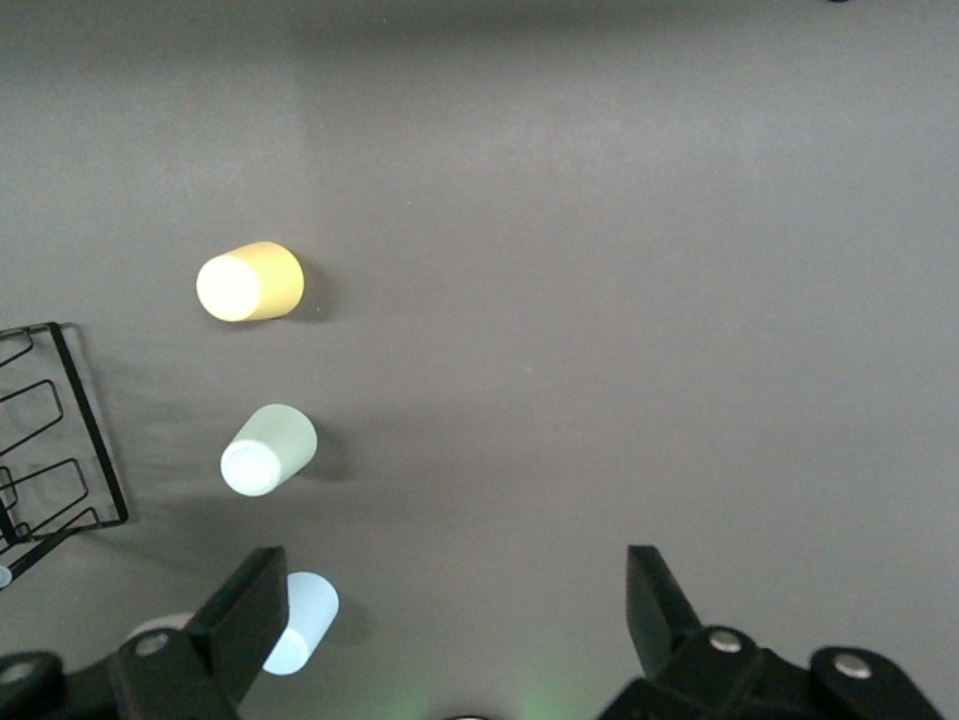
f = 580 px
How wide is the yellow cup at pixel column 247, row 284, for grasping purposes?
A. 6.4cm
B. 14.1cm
A. 6.4cm

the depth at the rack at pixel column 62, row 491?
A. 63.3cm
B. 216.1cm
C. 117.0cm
A. 63.3cm

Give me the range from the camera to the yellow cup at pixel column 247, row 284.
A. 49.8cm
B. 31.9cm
A. 49.8cm

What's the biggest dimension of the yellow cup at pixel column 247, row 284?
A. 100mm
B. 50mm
A. 100mm

